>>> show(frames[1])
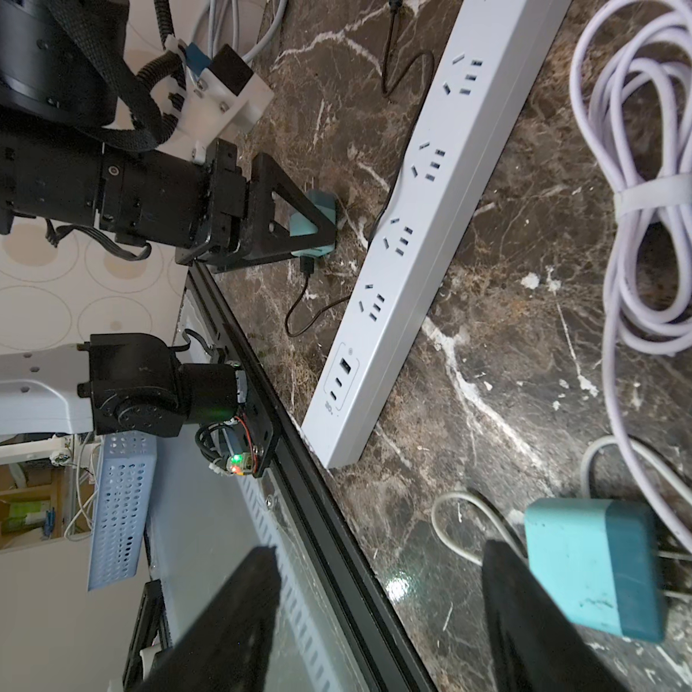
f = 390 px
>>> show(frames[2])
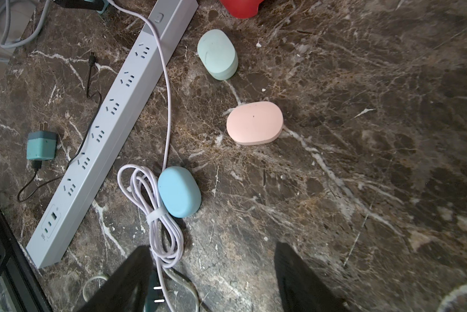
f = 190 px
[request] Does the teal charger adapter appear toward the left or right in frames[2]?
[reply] left
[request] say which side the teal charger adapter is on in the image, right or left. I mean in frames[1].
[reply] right
